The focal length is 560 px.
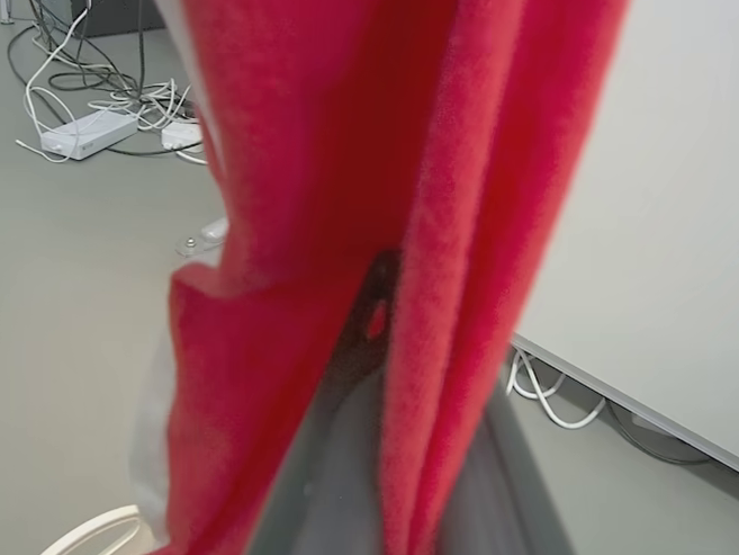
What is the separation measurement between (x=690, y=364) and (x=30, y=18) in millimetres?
2017

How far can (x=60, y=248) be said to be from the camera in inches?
36.29

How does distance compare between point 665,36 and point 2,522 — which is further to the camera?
point 2,522

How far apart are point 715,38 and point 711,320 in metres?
0.305

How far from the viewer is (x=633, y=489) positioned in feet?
2.272

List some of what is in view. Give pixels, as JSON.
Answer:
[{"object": "hanging red fabric", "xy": [397, 119]}]

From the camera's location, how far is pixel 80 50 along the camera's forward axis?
63.12 inches

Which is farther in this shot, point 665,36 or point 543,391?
point 543,391

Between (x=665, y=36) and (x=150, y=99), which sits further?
(x=150, y=99)

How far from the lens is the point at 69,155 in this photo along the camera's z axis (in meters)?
1.139

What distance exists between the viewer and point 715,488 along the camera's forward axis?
70.5cm

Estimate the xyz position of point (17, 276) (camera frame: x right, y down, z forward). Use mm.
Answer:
(-524, -3, 856)

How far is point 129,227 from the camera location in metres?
0.986

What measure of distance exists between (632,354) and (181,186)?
87.8 cm

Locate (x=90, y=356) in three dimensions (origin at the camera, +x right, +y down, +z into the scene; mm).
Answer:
(-365, 102, 758)

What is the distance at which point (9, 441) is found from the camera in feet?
2.127

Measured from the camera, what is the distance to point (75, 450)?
2.132 ft

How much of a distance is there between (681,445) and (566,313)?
0.250m
